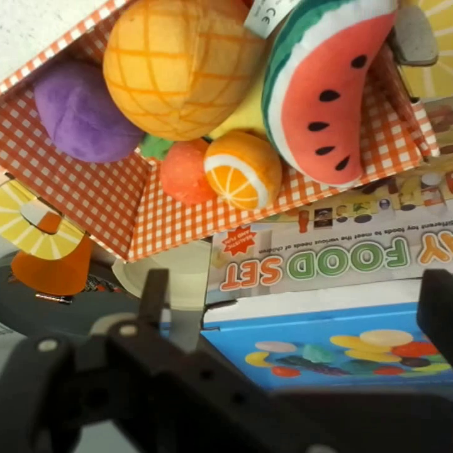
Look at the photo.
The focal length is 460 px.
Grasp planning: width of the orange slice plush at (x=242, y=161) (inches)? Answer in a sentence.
Edge to edge, the orange slice plush at (x=242, y=161) spans 2.1 inches.
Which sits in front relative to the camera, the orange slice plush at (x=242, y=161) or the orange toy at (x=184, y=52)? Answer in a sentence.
Between the orange slice plush at (x=242, y=161) and the orange toy at (x=184, y=52), the one closer to the camera is the orange toy.
